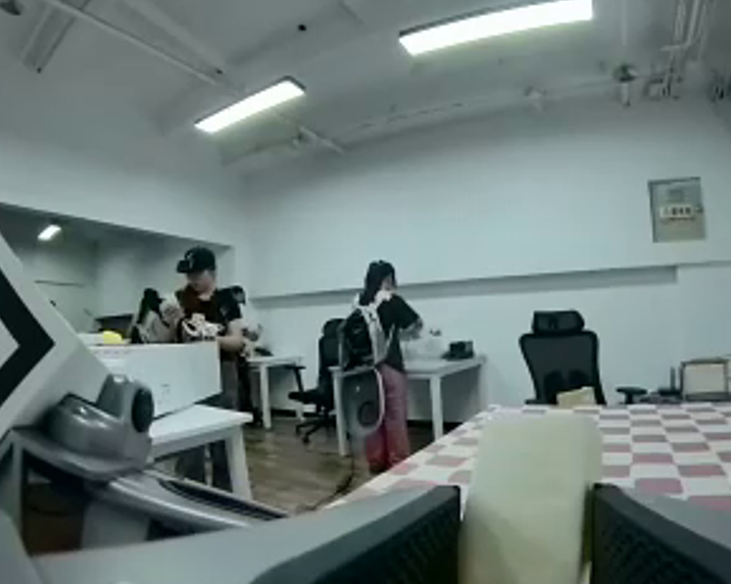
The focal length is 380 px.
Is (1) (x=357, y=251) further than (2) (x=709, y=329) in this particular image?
Yes

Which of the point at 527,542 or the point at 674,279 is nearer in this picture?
the point at 527,542

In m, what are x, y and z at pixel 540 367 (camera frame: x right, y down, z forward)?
(0.998, 0.456, 2.067)

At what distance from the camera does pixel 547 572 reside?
0.078 metres

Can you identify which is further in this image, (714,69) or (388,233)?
(388,233)

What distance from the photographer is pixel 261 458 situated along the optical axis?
10.791 ft

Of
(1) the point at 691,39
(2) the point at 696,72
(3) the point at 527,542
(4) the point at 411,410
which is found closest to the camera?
(3) the point at 527,542

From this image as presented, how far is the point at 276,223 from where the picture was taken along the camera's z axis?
4.970 m

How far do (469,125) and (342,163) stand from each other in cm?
152.1

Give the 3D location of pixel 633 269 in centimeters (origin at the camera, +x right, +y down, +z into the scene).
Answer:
(214.0, -21.3, 259.2)

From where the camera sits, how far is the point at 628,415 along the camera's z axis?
882 mm

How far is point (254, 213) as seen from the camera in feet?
17.227

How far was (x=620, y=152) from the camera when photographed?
2650 millimetres

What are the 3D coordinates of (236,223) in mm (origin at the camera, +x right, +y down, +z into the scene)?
(-1691, -867, 5271)

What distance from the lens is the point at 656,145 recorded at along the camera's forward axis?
8.097 feet

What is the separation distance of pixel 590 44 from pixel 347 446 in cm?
387.3

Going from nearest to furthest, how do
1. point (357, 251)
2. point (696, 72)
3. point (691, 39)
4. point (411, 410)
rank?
point (691, 39) → point (696, 72) → point (411, 410) → point (357, 251)

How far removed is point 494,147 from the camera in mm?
3344

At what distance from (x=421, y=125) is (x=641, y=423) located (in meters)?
3.677

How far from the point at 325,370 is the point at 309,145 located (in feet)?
8.393

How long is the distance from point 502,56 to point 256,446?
13.472 ft

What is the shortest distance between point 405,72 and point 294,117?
4.660ft

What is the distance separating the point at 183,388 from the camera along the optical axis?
1609 millimetres
